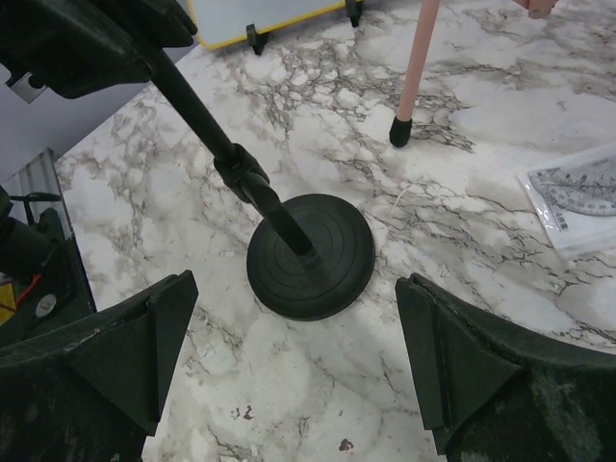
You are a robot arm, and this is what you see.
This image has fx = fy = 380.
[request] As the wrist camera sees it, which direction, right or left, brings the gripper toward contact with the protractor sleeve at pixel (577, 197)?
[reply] right
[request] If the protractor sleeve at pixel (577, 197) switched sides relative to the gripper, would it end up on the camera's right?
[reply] no
